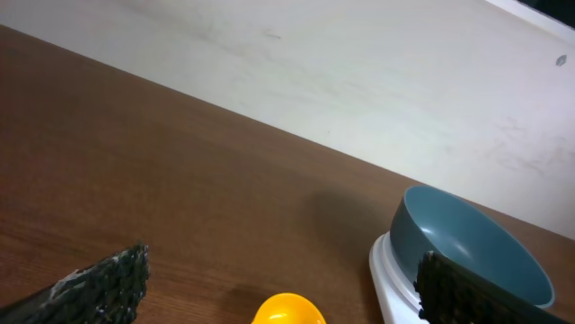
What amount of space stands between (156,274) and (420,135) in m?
0.57

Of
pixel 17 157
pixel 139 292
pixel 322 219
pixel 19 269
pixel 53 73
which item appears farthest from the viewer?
pixel 53 73

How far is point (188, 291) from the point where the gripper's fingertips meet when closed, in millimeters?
199

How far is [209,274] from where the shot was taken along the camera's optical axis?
0.28m

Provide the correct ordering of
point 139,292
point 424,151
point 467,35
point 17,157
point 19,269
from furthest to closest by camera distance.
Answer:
point 424,151
point 467,35
point 17,157
point 19,269
point 139,292

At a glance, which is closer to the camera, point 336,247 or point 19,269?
point 19,269

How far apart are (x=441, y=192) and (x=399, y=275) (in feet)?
0.48

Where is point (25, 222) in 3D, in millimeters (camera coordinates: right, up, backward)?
(-227, -52, -250)

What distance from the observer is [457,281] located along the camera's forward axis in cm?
7.7

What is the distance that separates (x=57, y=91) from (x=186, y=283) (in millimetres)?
372

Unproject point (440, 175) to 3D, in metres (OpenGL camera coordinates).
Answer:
(0.357, -0.029, -0.679)

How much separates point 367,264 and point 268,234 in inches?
5.39

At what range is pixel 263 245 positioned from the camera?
334mm

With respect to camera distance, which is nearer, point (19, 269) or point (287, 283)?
point (19, 269)

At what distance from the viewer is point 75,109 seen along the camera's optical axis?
1.345ft

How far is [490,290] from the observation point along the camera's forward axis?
0.223ft

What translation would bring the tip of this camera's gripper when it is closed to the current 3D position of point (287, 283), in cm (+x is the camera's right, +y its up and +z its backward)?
(0.0, -9.2, -20.9)

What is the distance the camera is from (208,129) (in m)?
0.51

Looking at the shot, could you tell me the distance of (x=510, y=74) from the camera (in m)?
0.56

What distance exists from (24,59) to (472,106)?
817mm

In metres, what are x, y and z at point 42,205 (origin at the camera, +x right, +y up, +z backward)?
(-0.229, -0.040, -0.269)

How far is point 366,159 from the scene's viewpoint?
0.66 meters

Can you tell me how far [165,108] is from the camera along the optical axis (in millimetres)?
514

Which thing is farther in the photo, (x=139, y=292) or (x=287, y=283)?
(x=287, y=283)

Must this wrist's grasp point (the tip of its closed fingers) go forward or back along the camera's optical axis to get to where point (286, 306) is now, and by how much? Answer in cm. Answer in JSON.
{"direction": "forward", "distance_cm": 15.0}

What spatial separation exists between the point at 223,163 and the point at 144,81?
0.912 feet

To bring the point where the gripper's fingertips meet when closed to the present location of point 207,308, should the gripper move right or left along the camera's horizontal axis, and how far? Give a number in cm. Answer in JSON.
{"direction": "left", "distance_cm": 6.8}
